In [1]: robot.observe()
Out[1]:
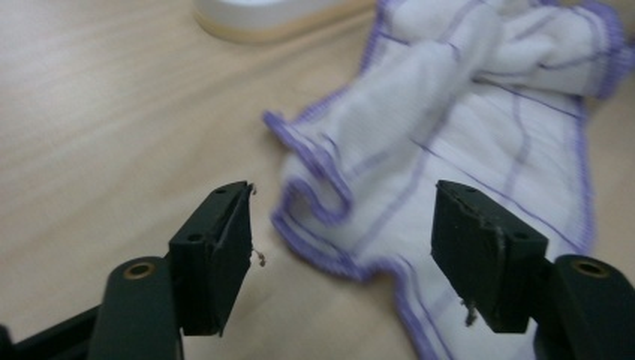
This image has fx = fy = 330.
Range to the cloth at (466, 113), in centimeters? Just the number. 18.5
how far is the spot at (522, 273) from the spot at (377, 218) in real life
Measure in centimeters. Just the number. 7.8
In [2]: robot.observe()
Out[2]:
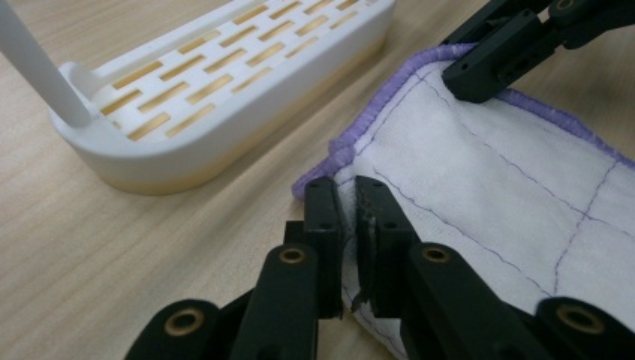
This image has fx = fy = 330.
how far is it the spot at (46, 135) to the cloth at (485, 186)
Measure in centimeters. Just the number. 16.6
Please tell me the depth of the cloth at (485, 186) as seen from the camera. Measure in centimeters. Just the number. 10.6
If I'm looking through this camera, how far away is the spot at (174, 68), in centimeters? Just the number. 13.7
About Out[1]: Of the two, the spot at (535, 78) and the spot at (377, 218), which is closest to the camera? spot at (377, 218)
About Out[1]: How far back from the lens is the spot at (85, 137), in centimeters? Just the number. 14.4
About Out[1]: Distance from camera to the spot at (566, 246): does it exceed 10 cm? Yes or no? Yes
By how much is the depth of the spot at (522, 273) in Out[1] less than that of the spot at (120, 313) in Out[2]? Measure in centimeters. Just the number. 3.2
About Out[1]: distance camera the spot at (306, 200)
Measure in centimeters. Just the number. 13.9
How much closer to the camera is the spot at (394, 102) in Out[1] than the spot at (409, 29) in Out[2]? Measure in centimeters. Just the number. 2.8
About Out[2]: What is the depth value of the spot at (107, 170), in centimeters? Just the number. 10.7
